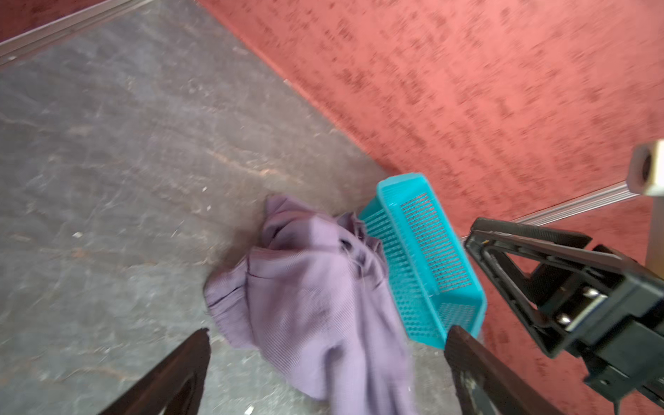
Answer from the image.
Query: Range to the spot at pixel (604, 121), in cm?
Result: 57.6 centimetres
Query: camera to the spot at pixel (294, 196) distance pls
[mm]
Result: 461 millimetres
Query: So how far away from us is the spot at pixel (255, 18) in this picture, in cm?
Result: 52.6 centimetres
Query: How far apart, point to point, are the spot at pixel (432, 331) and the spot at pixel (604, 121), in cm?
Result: 63.1 centimetres
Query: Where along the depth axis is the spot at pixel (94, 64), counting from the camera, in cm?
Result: 32.1 centimetres
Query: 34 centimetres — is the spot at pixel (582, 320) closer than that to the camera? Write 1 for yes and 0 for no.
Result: 1
